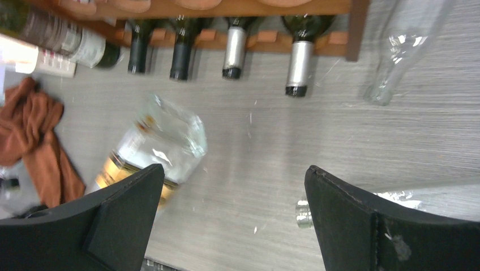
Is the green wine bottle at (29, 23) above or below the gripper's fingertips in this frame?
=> above
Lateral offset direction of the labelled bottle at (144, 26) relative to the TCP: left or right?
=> left
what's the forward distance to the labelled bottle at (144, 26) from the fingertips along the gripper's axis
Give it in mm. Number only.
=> 334
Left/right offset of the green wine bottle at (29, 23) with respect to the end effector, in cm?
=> left 29.9
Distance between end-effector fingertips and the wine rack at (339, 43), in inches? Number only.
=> 9.4
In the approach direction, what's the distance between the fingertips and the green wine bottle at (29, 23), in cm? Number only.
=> 27.4
